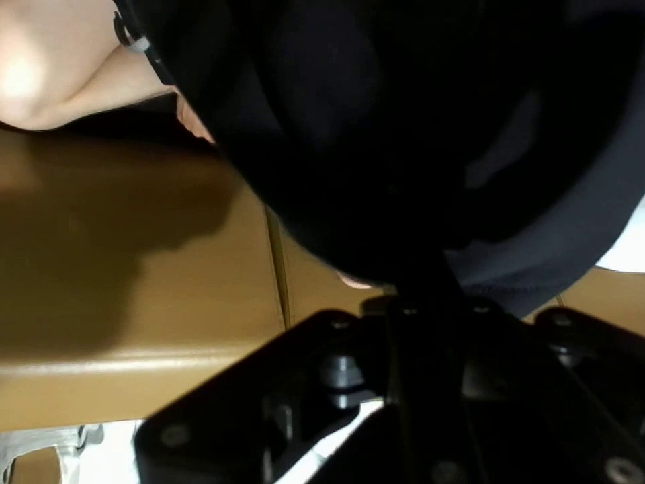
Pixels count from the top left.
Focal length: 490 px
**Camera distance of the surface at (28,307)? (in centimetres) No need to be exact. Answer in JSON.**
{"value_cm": 56}

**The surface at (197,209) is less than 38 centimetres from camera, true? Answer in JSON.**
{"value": false}

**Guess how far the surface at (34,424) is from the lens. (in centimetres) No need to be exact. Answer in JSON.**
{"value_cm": 59}

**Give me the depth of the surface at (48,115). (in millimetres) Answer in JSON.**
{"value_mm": 666}

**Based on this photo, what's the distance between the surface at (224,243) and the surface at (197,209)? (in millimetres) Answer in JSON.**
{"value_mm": 66}

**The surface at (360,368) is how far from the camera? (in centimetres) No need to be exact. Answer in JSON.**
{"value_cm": 12}

